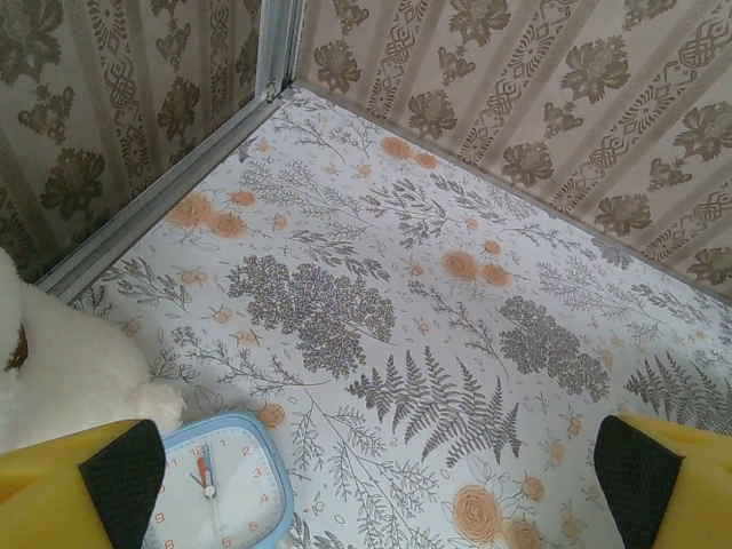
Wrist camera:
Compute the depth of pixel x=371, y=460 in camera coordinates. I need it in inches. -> 13.4 in
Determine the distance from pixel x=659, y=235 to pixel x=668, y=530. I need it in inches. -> 24.1 in
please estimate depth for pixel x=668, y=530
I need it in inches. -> 2.9 in
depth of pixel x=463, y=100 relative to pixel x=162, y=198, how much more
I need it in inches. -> 5.1 in
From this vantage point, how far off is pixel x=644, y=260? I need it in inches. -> 22.9 in
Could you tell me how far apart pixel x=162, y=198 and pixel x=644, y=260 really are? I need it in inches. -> 23.0 in
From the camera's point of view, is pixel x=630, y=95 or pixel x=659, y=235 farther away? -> pixel x=659, y=235
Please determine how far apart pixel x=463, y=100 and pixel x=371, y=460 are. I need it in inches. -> 17.2 in
